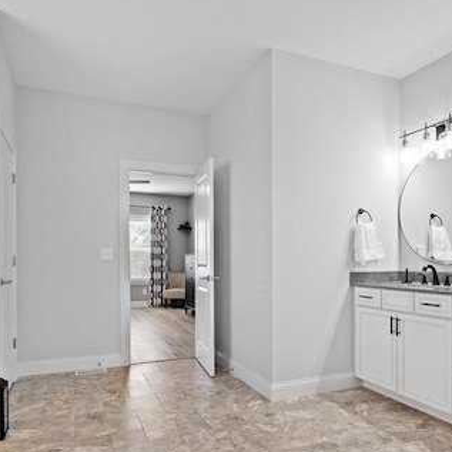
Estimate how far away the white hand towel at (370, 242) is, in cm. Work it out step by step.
Edge pixels: (367, 221), (367, 264)
Real size ≈ 34.8 cm
Apparent size = 264 - 221 = 43 px
Focal length ≈ 410 px
Depth = focal length · real size / apparent size = 410 · 34.8 / 43 = 331.8 cm
